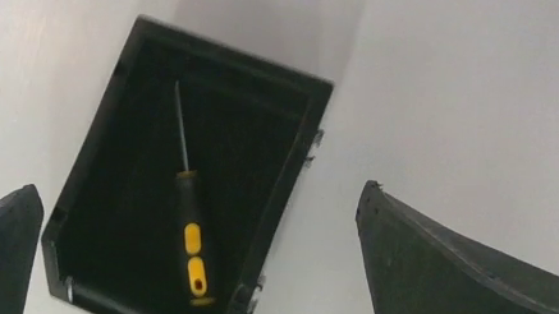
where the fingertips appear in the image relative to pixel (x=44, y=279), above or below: above
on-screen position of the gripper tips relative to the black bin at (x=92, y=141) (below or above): below
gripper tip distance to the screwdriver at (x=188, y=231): 19 cm
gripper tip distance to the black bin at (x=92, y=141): 16 cm
